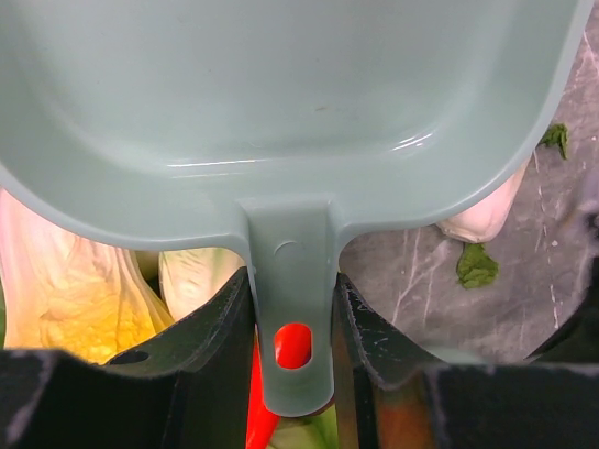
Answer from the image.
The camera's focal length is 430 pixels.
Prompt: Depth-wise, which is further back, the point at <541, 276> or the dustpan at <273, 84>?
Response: The point at <541, 276> lies farther out.

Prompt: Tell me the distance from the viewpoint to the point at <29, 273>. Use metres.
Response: Around 0.262 metres.

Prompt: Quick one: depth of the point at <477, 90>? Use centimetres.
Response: Close to 12.7 centimetres.

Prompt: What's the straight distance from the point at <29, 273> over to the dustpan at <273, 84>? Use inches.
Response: It comes to 8.5 inches.

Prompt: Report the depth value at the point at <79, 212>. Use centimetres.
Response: I'd say 11.3 centimetres.

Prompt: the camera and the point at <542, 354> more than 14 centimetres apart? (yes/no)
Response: Yes.

